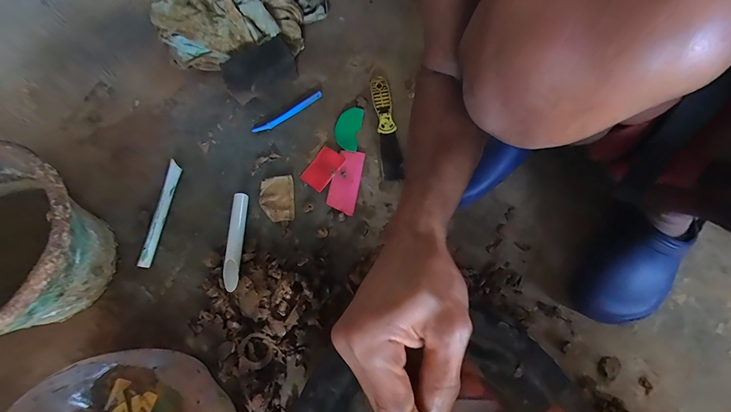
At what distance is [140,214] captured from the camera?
1.745 ft

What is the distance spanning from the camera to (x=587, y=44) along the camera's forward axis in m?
0.144

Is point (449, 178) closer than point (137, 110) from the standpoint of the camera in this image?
Yes

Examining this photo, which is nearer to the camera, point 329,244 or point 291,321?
point 291,321

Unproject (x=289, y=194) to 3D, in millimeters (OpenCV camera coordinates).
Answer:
(-122, -18, 549)

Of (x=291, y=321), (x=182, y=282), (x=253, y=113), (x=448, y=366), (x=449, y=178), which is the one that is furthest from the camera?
(x=253, y=113)

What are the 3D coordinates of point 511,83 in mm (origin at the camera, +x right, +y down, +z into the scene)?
(74, -62, 173)

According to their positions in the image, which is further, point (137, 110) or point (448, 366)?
point (137, 110)

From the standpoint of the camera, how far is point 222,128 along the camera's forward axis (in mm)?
591

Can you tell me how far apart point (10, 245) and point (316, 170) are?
42.5 cm

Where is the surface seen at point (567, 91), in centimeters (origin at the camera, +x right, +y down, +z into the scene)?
(9.3, -5.3, 15.7)

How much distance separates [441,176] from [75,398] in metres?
0.523

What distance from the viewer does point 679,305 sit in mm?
495

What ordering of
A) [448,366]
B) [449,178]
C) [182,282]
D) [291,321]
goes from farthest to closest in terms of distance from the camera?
1. [182,282]
2. [291,321]
3. [449,178]
4. [448,366]

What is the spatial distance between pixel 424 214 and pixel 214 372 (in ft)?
1.312

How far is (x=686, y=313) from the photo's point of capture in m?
0.490

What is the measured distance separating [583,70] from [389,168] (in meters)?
0.418

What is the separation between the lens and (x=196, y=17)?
586 mm

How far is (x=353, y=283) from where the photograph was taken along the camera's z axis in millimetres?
500

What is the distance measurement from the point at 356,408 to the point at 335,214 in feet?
0.879

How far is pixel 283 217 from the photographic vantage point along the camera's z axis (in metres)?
0.537

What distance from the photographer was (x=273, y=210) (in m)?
0.538

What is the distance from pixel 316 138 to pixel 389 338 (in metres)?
0.448
